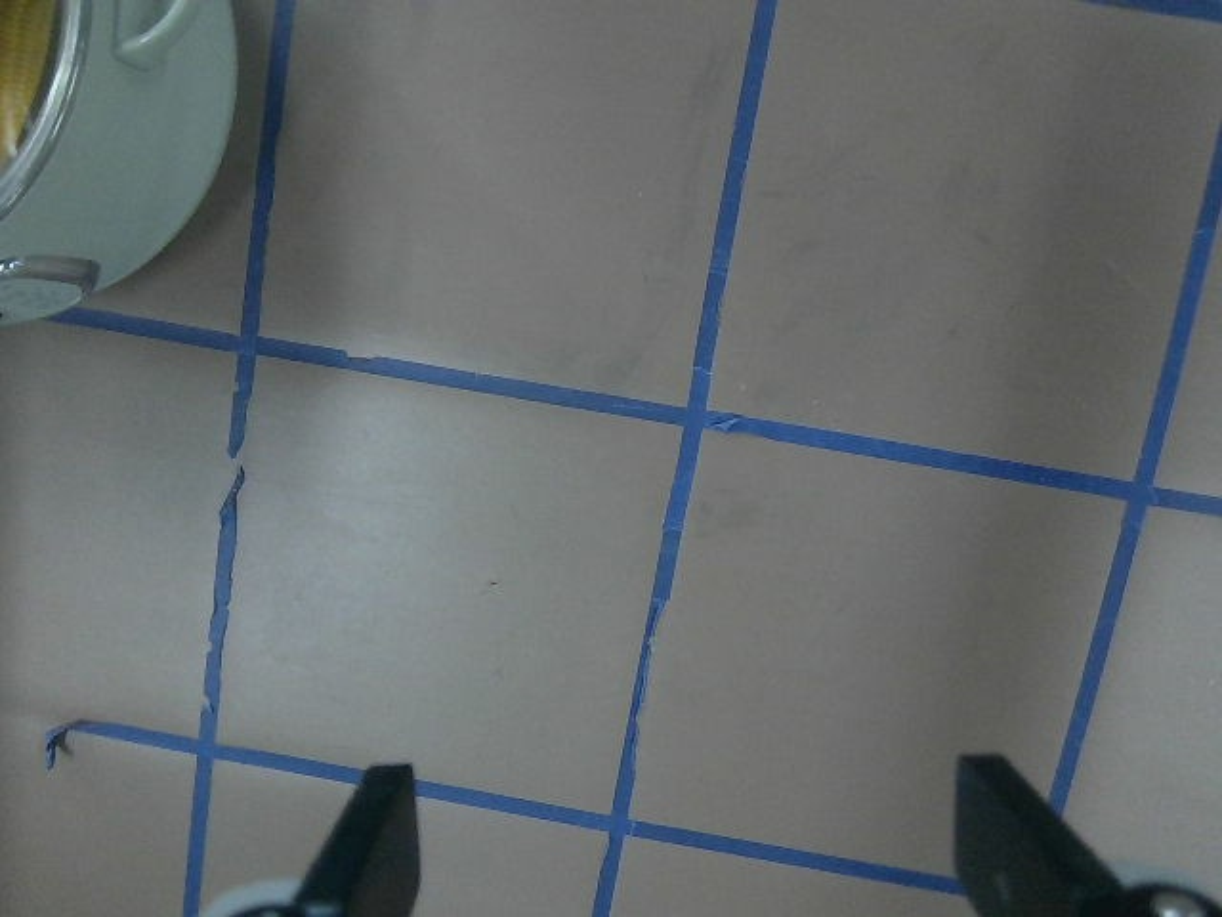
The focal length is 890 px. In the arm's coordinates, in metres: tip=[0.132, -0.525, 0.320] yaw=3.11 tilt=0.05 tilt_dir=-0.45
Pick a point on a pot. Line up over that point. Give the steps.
Pot: pixel (117, 86)
Going straight down, the gripper lands at: (671, 518)
Offset right in the image ≈ -0.215 m
Offset up in the image ≈ 0.193 m
Image right, in the arm's axes = (cos(yaw), sin(yaw)) = (cos(3.11), sin(3.11)) = (-1.000, 0.032)
Image up, in the arm's axes = (-sin(yaw), cos(yaw)) = (-0.032, -1.000)
Move = offset right · image right + offset up · image up = -0.215 · (-1.000, 0.032) + 0.193 · (-0.032, -1.000) = (0.209, -0.200) m
New position = tip + move = (0.132, -0.525) + (0.209, -0.200) = (0.341, -0.725) m
Length of the move = √(0.209² + (-0.200)²) = 0.289 m
Lined up to begin with (within 0.02 m)? 0.289 ≥ 0.02, so no
